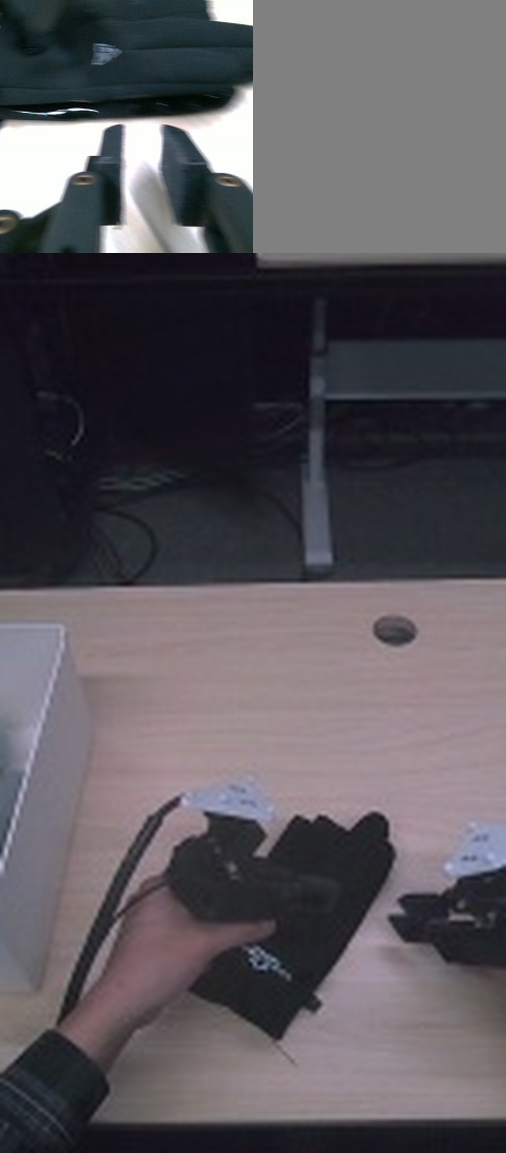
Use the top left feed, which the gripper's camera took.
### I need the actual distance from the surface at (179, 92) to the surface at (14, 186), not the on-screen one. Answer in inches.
About 4.3 in

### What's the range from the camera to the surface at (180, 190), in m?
About 0.073 m

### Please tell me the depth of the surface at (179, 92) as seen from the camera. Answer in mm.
About 129 mm

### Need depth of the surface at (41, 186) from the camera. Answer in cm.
About 12.1 cm

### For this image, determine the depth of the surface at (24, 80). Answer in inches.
About 5.9 in

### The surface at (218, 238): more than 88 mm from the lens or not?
No

